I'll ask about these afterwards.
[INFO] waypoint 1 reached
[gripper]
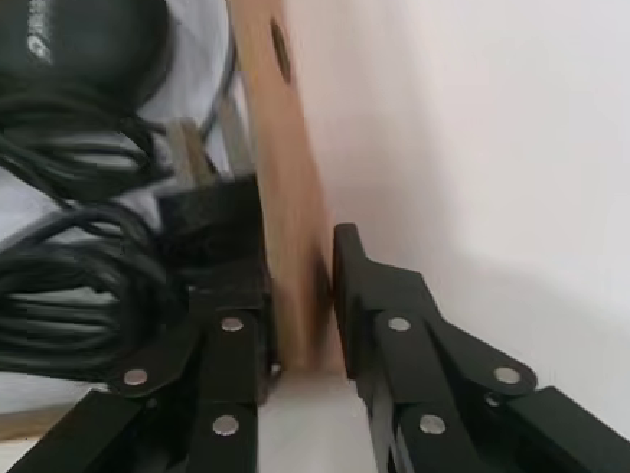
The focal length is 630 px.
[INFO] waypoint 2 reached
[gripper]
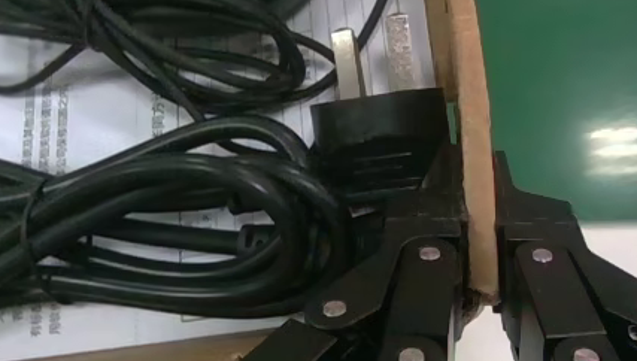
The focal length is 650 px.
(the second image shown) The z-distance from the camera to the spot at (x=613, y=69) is 12 inches.
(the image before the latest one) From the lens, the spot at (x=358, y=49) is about 7 inches away.
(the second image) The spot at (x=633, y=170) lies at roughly 11 inches from the camera.
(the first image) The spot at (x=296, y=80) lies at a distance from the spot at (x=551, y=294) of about 4 inches.
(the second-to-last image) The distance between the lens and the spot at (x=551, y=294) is 6 inches.
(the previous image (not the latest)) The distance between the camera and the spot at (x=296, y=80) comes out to 7 inches.
